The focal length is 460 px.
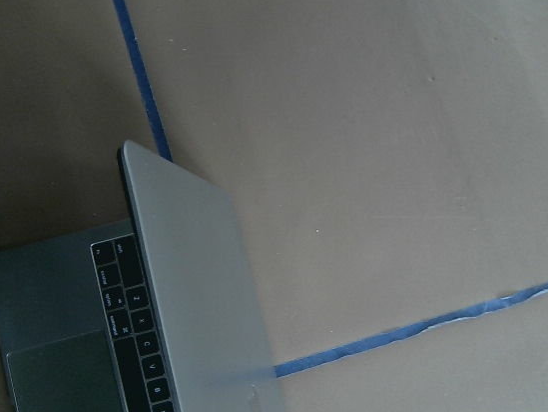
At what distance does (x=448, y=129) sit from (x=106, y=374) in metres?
0.353

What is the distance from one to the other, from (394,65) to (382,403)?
284 millimetres

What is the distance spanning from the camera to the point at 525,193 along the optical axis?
391 mm

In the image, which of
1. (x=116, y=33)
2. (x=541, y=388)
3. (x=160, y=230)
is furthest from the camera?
(x=116, y=33)

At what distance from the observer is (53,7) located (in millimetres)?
421

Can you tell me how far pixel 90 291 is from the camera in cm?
38.8

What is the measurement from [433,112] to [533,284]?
165 millimetres

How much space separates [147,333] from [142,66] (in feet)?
0.757

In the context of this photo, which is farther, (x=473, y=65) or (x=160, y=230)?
(x=473, y=65)

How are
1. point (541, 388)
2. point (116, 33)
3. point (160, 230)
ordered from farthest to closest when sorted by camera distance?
point (116, 33) → point (541, 388) → point (160, 230)

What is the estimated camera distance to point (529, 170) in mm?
393

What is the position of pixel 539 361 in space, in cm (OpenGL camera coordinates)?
(21.6, -12.6, -37.6)

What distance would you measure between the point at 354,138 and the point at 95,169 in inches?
8.92

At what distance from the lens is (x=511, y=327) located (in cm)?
38.0

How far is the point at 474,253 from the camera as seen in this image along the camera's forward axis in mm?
387

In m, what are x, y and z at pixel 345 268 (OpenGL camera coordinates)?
(0.060, -0.052, -0.389)

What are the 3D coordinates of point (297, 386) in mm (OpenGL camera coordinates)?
(20, -148, -379)

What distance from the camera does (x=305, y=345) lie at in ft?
1.256

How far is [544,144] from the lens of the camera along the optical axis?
0.395 m

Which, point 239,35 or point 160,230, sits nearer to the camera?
point 160,230

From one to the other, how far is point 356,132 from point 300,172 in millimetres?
59

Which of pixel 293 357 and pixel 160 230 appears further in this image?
pixel 293 357

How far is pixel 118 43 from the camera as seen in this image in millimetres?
415
